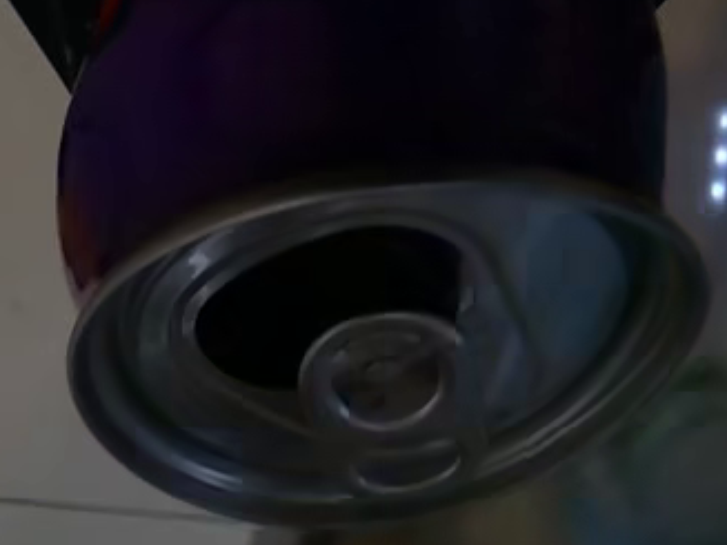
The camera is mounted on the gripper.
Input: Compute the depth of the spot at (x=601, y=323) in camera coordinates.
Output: approximately 2.9 in
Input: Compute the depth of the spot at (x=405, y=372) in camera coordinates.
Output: approximately 2.7 in
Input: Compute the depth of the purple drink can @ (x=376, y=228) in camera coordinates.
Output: approximately 2.4 in
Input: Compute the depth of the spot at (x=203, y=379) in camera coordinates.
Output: approximately 2.9 in
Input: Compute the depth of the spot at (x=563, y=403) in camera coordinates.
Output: approximately 3.1 in
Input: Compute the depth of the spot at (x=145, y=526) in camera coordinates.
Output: approximately 26.5 in
